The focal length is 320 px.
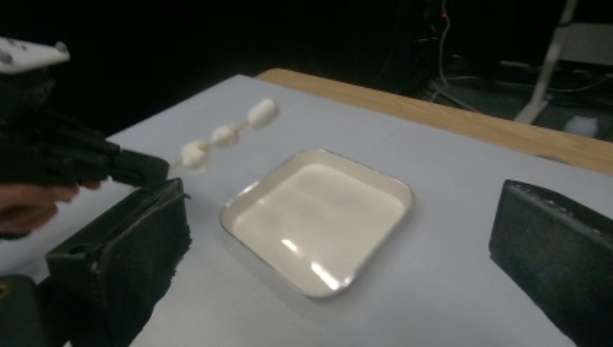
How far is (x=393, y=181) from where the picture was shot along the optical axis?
31.6 centimetres

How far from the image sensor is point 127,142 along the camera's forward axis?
0.497 meters

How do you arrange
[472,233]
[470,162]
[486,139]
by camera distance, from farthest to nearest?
1. [486,139]
2. [470,162]
3. [472,233]

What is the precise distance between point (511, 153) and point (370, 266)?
21.9 cm

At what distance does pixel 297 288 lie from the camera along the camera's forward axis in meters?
0.245

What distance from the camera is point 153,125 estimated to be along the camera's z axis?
529 millimetres

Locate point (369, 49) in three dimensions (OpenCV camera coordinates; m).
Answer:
(0.306, -0.596, 1.514)

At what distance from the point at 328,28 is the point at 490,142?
1260mm

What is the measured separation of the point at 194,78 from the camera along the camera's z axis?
3.666 ft

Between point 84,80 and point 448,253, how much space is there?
0.984 m

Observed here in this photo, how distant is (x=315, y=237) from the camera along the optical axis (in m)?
0.295

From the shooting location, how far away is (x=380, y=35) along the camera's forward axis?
146.0 cm

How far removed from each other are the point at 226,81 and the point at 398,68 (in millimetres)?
1145

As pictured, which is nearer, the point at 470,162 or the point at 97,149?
the point at 97,149

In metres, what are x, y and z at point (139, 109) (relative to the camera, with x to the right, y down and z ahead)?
(-0.524, -0.202, 0.984)

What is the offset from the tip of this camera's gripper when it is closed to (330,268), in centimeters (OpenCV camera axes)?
(1.2, 7.4, 15.4)

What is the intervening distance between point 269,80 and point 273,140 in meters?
0.269

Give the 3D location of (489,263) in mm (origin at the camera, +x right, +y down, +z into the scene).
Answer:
(148, 73, 251)

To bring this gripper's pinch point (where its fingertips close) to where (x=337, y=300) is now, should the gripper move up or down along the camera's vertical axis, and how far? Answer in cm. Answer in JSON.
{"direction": "down", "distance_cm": 9.3}

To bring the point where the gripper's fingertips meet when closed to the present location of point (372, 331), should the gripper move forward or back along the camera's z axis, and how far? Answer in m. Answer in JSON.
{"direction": "forward", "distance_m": 0.111}

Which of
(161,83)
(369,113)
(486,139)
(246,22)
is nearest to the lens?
(486,139)

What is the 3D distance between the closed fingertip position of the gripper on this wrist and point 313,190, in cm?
23.5

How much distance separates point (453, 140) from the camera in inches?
15.07

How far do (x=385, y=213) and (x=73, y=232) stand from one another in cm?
34.2

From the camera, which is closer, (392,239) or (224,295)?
(224,295)

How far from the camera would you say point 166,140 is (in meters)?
0.481
